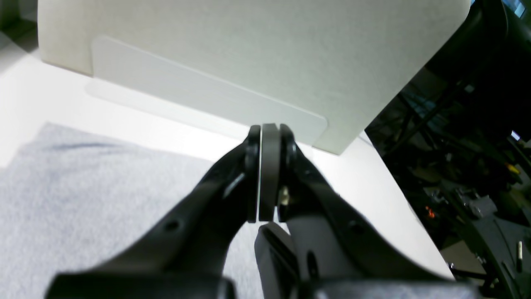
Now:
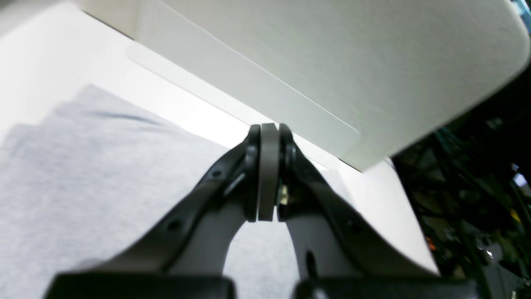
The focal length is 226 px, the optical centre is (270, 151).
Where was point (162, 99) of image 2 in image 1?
[121, 123]
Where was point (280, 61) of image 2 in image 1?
[225, 64]
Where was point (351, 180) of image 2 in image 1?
[327, 164]
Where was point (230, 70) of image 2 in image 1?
[183, 82]
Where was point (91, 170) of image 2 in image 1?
[53, 198]
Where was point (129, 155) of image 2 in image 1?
[91, 178]
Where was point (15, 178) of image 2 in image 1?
out of view
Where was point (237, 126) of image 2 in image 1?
[201, 133]
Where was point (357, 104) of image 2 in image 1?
[309, 87]
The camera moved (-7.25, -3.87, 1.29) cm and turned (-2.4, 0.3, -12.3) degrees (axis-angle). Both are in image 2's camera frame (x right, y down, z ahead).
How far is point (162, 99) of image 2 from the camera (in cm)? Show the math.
Match in image 1: (121, 123)
Lens distortion: small
With the camera's turn undone = (121, 123) rotated by (2.4, -0.3, 12.3) degrees = (128, 82)
Shift in x = 128 - 162 = -34 px
Pixels from centre = 128 - 270 = -142 px
Depth = (focal length * move right - pixels from centre * move ahead) / shift = (226 * (-7.25) - (-142) * 1.29) / (-34) = (-1638.5 - (-183.18)) / (-34) = -1455.32 / (-34) = 42.8 cm
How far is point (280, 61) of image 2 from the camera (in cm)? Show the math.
Match in image 1: (225, 64)
Lens distortion: small
With the camera's turn undone = (225, 64) rotated by (2.4, -0.3, 12.3) degrees = (244, 45)
Shift in x = 244 - 280 = -36 px
Pixels from centre = 244 - 270 = -26 px
Depth = (focal length * move right - pixels from centre * move ahead) / shift = (226 * (-7.25) - (-26) * 1.29) / (-36) = (-1638.5 - (-33.54)) / (-36) = -1604.96 / (-36) = 44.6 cm
